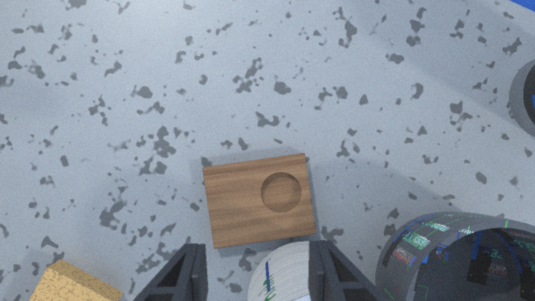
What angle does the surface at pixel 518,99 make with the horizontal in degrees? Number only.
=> 90
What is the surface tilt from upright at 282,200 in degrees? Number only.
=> 90
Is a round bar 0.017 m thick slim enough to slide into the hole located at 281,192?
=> Yep.
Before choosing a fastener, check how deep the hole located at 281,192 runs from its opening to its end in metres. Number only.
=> 0.005
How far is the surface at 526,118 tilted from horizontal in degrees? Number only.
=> 90
